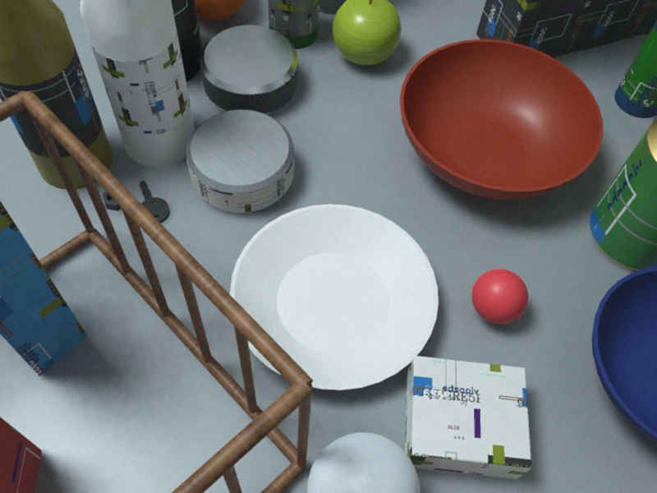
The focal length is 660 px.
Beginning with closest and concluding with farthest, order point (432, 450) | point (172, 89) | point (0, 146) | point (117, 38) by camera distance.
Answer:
point (432, 450), point (117, 38), point (172, 89), point (0, 146)

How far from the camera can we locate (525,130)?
58.1 cm

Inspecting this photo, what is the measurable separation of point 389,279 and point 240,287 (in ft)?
0.37

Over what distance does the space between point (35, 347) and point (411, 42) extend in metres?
0.44

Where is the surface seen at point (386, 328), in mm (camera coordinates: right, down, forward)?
(42, 59, 473)

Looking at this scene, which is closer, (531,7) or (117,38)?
(117,38)

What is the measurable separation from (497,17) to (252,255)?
329mm

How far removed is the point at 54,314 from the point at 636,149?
1.345ft

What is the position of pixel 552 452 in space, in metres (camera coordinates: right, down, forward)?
(0.149, 0.137, 0.438)

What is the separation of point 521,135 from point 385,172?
130 millimetres

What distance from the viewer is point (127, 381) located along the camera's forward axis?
1.472 ft

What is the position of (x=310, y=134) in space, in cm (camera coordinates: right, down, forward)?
(-1.6, -9.8, 57.2)

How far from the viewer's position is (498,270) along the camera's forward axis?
1.538 ft

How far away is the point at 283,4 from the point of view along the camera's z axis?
0.58 metres

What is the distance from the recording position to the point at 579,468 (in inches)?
17.05

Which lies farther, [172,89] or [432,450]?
[172,89]

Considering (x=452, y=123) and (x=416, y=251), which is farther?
(x=452, y=123)

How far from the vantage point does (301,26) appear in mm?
605

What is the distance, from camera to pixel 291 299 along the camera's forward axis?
483mm

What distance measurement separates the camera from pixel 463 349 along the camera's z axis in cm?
47.3

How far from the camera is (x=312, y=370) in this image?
44.3 centimetres

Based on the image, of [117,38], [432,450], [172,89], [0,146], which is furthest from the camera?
[0,146]

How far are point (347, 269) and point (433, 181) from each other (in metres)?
0.12
